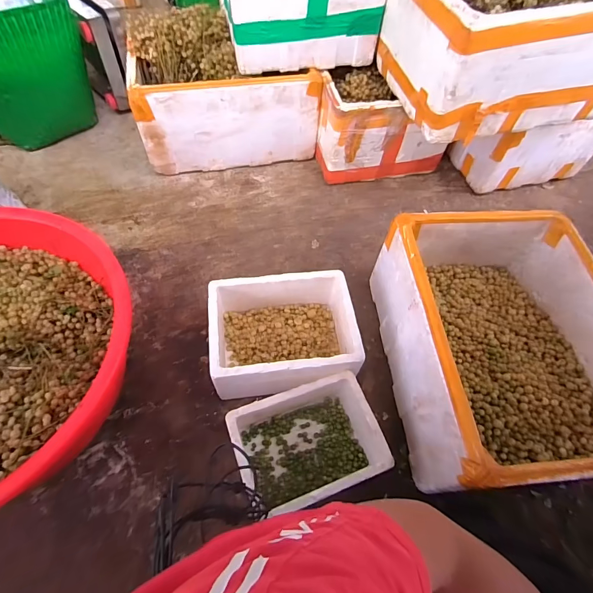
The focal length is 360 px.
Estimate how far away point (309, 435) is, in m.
0.714
